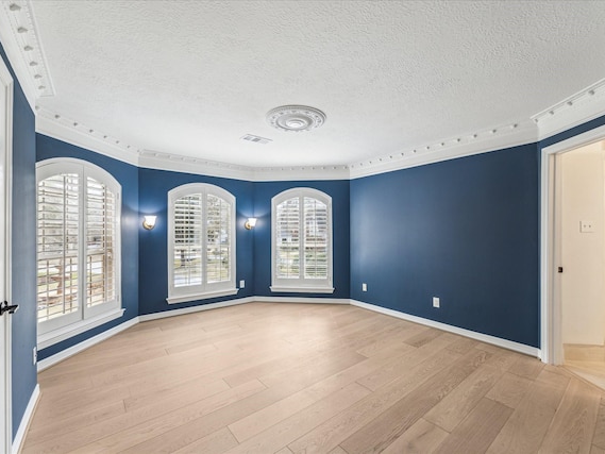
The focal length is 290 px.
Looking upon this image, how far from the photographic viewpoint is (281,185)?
5.42 m

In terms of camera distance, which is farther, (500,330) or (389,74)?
(500,330)

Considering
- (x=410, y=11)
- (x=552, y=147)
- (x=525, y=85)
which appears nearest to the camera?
(x=410, y=11)

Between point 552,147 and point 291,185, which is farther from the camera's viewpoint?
point 291,185

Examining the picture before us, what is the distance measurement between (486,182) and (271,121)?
2.68 m

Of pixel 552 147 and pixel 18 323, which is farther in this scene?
pixel 552 147

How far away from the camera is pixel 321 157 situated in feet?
15.1

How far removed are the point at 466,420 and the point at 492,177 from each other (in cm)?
266

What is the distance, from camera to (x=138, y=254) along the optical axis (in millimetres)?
4252

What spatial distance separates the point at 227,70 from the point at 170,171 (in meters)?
2.90

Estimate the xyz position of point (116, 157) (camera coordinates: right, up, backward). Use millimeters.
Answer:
(-2501, 929, -3805)

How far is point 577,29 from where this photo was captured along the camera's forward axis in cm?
170

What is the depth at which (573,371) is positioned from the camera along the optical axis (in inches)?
110

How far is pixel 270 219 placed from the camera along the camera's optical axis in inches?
213

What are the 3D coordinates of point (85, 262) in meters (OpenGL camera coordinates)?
(-2.53, -0.41, -3.30)

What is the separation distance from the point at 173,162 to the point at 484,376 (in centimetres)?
482

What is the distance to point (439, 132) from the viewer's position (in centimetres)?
350

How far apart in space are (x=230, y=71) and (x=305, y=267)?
3837 millimetres

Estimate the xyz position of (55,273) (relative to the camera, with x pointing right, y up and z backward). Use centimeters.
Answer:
(-256, -48, -294)

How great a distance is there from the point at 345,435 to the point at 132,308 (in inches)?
139

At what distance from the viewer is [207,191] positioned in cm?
488

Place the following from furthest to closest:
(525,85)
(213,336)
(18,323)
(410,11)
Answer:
(213,336)
(525,85)
(18,323)
(410,11)

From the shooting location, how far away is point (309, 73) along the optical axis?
2120mm
